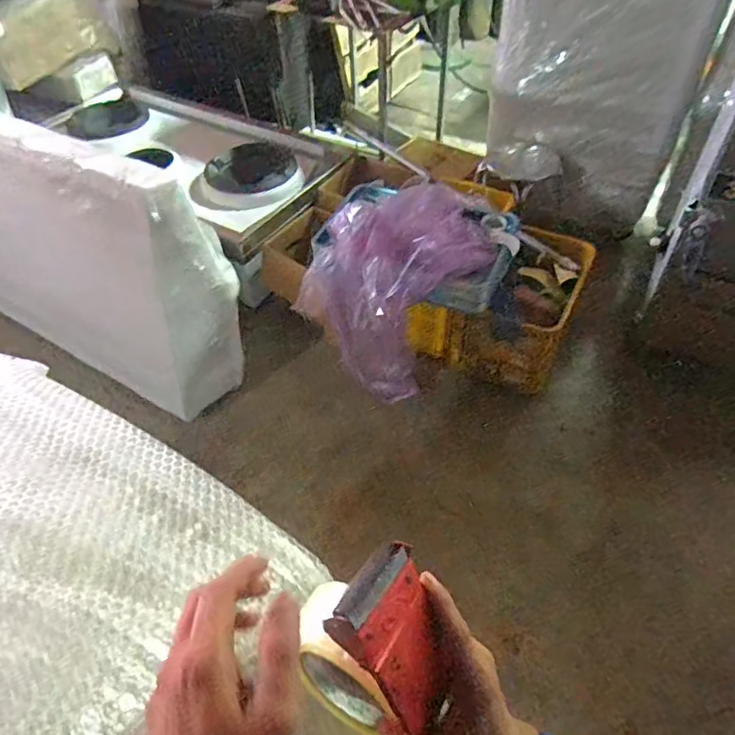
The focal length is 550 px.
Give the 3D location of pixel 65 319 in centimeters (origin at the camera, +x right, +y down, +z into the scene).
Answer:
(-102.8, -16.2, 185.9)

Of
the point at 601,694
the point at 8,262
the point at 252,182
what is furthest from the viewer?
the point at 252,182

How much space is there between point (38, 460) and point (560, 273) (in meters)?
1.751

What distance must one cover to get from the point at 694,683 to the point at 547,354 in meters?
0.969

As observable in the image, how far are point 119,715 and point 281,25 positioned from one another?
255.0 cm

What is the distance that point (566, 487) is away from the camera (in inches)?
64.31

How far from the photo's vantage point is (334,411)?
1766 millimetres

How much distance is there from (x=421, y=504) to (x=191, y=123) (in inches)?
76.09

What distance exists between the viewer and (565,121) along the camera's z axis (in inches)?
76.51

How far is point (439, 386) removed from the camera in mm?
1949

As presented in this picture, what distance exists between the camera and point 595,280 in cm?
213.7

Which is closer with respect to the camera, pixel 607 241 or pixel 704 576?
pixel 704 576

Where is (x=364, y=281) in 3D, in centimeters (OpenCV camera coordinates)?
(-0.9, -25.4, 162.1)

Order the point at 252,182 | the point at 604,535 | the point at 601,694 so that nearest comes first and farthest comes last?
the point at 601,694 < the point at 604,535 < the point at 252,182

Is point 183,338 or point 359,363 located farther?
point 359,363

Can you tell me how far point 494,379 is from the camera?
1845 millimetres

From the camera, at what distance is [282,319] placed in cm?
216.0

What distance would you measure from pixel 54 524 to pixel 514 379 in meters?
1.555

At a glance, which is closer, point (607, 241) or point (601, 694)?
point (601, 694)

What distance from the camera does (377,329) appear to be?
5.391 feet

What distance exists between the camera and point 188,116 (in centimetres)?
247.3

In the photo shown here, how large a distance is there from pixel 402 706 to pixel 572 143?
6.823 ft

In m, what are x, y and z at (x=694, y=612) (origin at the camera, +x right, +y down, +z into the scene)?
(0.882, 0.659, 1.472)
